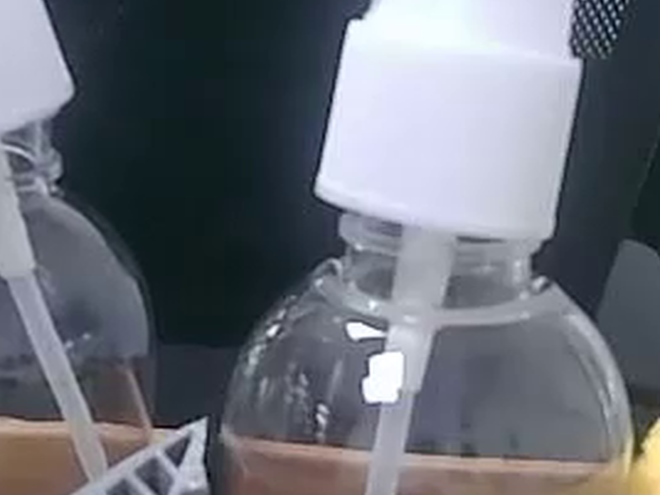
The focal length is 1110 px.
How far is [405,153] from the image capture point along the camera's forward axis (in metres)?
0.112

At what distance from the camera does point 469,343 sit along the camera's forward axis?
0.121 metres

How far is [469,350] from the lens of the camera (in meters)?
0.121

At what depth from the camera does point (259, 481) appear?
0.126m

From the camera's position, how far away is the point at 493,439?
121mm

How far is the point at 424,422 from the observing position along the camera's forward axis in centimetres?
11.9

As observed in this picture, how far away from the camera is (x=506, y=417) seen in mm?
122

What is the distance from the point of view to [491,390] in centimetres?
12.1
